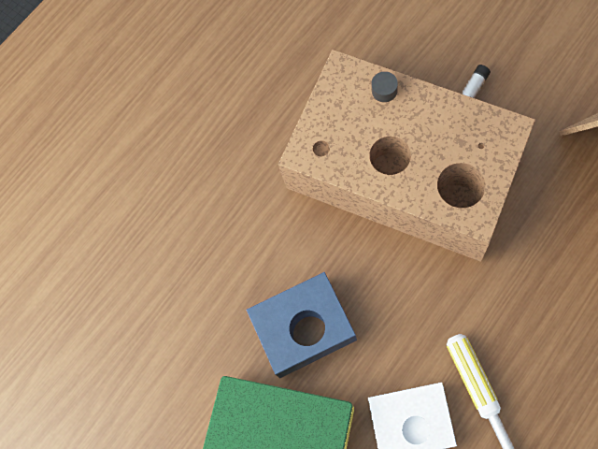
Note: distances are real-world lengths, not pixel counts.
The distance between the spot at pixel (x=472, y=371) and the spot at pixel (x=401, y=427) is 7.5 cm.
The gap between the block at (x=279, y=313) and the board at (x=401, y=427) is 5.0 cm.
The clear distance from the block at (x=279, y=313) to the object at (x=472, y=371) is 7.8 cm.
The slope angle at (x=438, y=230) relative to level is 90 deg.
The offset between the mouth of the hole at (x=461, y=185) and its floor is 5.3 cm.
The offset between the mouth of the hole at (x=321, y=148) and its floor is 0.8 cm.
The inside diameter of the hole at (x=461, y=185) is 4.1 cm.
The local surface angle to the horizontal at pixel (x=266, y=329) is 0 deg.
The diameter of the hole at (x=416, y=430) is 2.3 cm.
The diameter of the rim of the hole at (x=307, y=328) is 3.1 cm.
